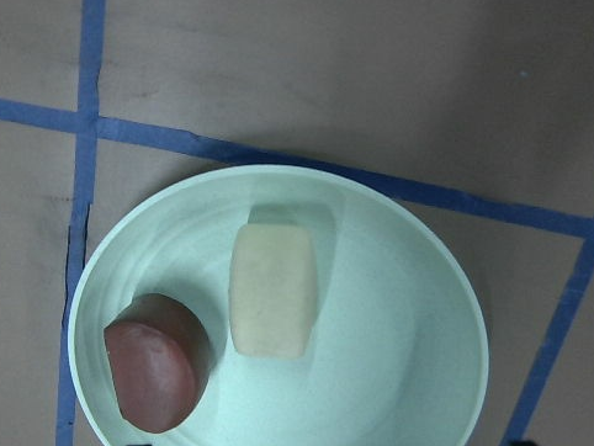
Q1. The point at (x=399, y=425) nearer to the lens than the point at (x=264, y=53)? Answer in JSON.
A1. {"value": false}

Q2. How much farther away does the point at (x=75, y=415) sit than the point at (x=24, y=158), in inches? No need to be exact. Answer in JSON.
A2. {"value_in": 2}

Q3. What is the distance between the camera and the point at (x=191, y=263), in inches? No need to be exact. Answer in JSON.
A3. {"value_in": 11}

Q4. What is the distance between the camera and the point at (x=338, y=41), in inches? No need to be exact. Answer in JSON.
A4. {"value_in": 10}

